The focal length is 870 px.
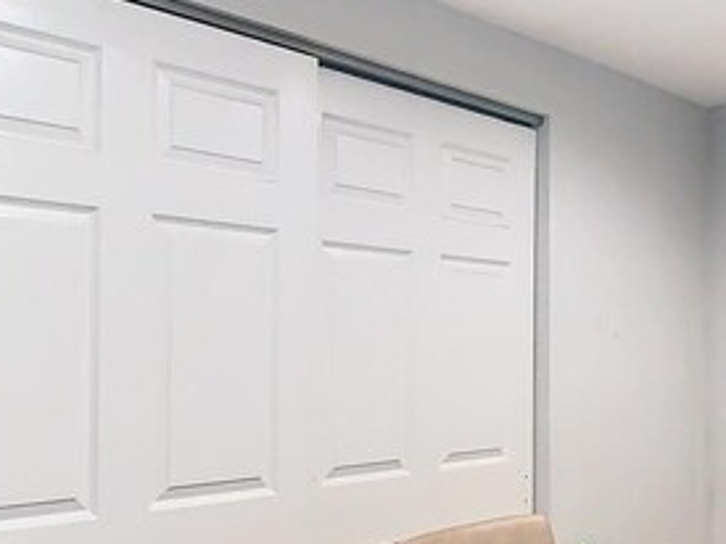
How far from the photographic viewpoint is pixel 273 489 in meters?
2.12

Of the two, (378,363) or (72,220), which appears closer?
(72,220)

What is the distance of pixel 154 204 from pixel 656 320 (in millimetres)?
1889

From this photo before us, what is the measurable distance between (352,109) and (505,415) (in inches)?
39.5

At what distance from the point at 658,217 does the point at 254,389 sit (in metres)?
1.77

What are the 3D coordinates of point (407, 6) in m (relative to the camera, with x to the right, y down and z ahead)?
(0.14, -0.70, 2.46)

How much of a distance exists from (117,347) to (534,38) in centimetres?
159

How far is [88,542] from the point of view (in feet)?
6.09

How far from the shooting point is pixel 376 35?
2.39m

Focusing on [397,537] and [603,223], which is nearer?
[397,537]

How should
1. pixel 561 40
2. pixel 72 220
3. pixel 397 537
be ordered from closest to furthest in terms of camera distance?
1. pixel 72 220
2. pixel 397 537
3. pixel 561 40

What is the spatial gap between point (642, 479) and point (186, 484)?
67.7 inches

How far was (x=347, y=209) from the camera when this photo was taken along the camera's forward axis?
92.4 inches

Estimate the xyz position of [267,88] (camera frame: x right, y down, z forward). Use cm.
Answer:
(-21, -43, 221)

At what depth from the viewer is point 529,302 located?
2.74 metres

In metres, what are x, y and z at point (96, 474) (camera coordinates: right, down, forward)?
(-0.54, 0.42, 1.88)

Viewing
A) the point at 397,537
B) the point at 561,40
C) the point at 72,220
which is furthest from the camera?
the point at 561,40

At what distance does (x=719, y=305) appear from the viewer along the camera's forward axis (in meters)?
3.30

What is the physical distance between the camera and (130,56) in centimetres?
202

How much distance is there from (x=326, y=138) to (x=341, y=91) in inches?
5.4

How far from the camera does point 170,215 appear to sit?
2035 mm

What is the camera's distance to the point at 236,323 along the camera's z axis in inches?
82.9
